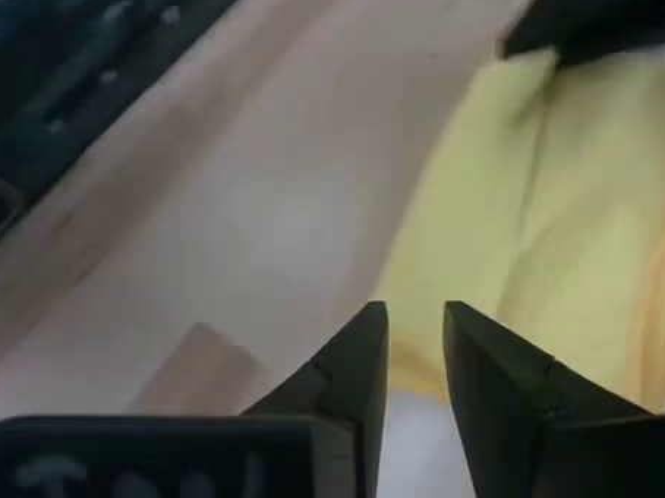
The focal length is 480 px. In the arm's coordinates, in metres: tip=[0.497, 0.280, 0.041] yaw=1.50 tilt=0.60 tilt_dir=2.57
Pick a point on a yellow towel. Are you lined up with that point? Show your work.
Yellow towel: at (551, 227)
Where the gripper would land if it went straight down: (354, 314)
Gap right in the picture ≈ 0.075 m
Gap up in the picture ≈ 0.032 m
Picture right, in the arm's axes = (cos(yaw), sin(yaw)) = (cos(1.50), sin(1.50)) = (0.071, 0.997)
Picture up, in the arm's axes = (-sin(yaw), cos(yaw)) = (-0.997, 0.071)
Move = gap right × picture right + gap up × picture up = 0.075 × (0.071, 0.997) + 0.032 × (-0.997, 0.071) = (-0.027, 0.077) m
New position = tip + move = (0.497, 0.280) + (-0.027, 0.077) = (0.470, 0.357) m
Length of the move = √((-0.027)² + 0.077²) = 0.082 m
Lined up (within 0.02 m)? 0.082 ≥ 0.02, so no
